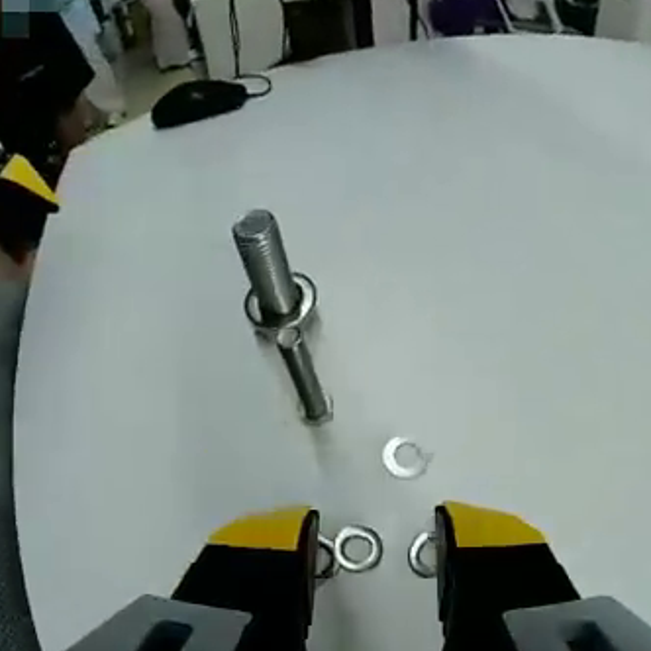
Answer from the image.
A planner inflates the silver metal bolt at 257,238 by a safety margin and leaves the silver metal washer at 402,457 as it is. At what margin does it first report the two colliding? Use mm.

74

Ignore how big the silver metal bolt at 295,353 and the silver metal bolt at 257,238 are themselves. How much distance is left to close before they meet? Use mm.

43

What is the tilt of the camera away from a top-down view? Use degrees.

37

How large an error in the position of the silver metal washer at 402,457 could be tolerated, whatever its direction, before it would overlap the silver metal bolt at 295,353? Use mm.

26

